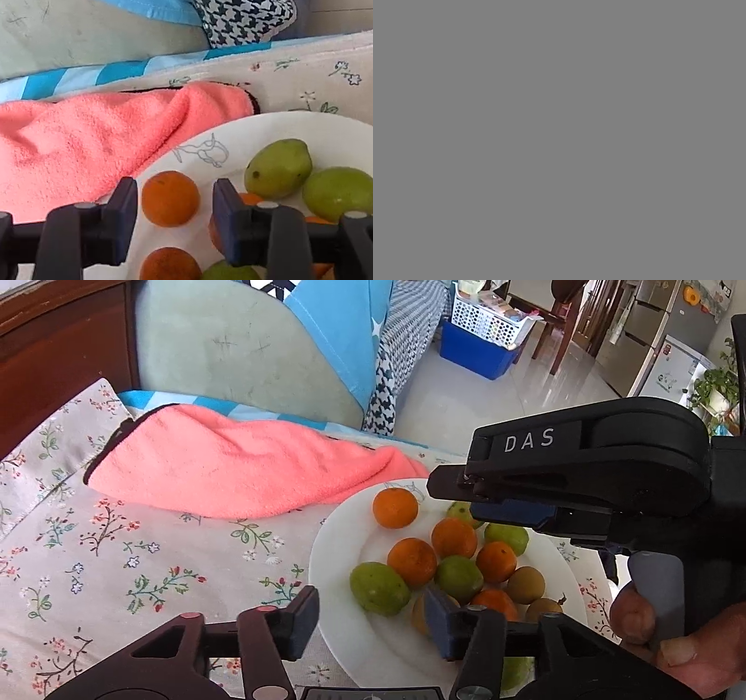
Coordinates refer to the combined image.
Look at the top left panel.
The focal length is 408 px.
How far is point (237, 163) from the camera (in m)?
0.225
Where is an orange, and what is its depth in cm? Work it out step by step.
Pixel: (170, 197)
Endpoints: (170, 171), (170, 227)
Span in the image = 227 - 171 = 56 px
Physical span ≈ 3.0 cm
Depth = focal length × physical span / span in the image = 408 × 3.0 / 56 = 21.9 cm
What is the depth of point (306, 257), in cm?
7.1
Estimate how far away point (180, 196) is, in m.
0.205
